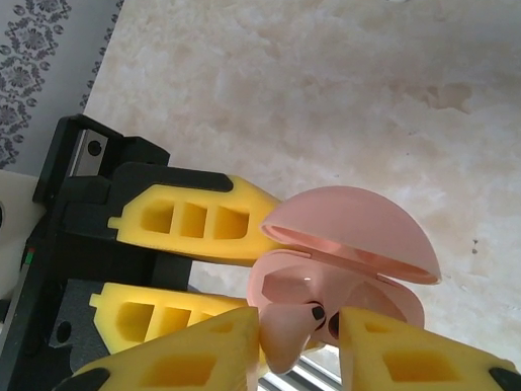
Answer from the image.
[request] Relative to my gripper, is the lid located at (353, 224) on the left or the right?
[reply] right
[request] How far does the hand have to reach forward to get level with the lid located at (353, 224) in mm?
[reply] 20 mm
[request] Estimate the left/right move needed to align the gripper with the pale pink earbud located at (288, 325). I need it in mm.
[reply] left: 3 mm
[request] What is the up/down distance the TCP must travel in the tool frame to align with the lid located at (353, 224) in mm?
[reply] up: 16 mm
